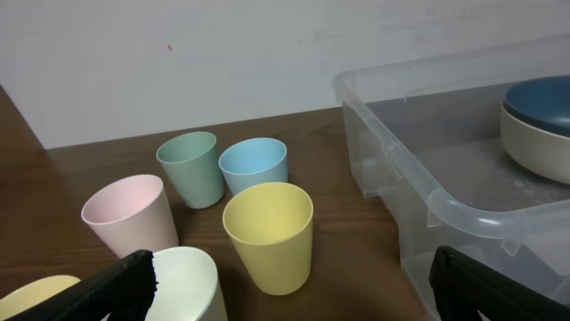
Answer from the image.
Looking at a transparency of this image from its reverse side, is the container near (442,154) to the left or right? Left
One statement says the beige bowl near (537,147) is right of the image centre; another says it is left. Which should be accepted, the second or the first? The first
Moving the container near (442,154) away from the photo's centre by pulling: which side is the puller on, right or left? Right
